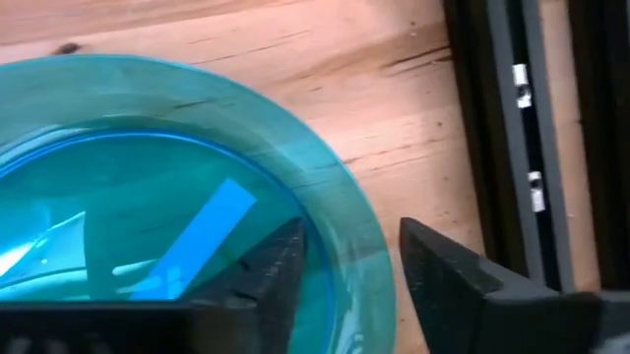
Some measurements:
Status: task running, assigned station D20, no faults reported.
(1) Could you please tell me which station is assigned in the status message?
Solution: Station D20
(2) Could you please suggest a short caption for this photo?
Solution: Teal plate on a wooden surface
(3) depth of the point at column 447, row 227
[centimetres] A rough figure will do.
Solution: 12 cm
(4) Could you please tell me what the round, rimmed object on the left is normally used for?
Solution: It is normally used for serving or holding food.
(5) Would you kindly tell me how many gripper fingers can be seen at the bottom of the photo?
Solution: Two gripper fingers can be seen.
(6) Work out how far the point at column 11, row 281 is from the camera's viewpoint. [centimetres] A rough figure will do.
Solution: 9 cm
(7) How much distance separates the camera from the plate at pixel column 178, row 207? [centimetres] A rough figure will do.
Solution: 10 cm
